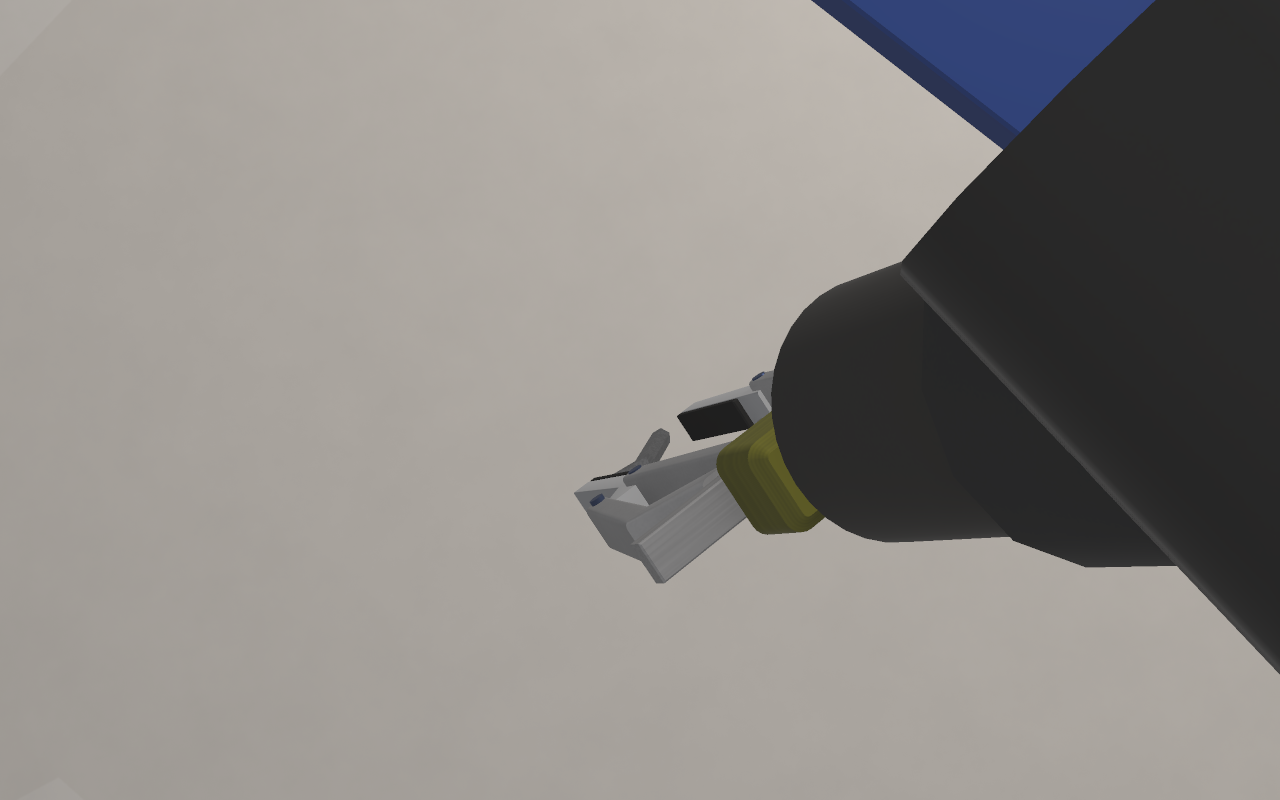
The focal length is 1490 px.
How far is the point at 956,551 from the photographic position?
4.562 ft

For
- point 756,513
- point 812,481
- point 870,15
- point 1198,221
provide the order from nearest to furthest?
point 1198,221, point 812,481, point 756,513, point 870,15

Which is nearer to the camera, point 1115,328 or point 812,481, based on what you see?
point 1115,328

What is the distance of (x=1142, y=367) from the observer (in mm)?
201

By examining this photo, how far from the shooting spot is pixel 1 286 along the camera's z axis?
1.430 metres

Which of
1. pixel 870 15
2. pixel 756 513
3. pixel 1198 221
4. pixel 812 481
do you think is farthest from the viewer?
pixel 870 15

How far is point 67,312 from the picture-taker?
142.6 cm

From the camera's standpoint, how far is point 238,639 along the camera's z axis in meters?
1.378

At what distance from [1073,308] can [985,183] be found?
0.069ft

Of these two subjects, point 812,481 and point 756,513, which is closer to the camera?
point 812,481

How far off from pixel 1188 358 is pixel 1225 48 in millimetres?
40

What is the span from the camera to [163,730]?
1.365m

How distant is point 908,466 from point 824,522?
1.105m

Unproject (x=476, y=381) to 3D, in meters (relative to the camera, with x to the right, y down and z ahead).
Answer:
(-0.156, -0.018, 1.415)

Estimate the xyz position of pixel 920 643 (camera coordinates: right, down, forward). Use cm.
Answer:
(26.0, 22.6, 137.7)

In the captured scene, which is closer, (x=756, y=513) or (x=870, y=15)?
(x=756, y=513)

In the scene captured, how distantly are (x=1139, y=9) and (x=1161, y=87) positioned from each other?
2.260 feet

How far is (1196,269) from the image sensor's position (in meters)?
0.191

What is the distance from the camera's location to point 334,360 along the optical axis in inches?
55.85

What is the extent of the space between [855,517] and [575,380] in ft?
3.562

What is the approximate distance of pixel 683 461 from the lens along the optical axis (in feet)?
1.334

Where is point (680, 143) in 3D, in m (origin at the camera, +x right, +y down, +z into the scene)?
(0.040, -0.251, 1.452)

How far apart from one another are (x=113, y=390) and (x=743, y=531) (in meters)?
0.613
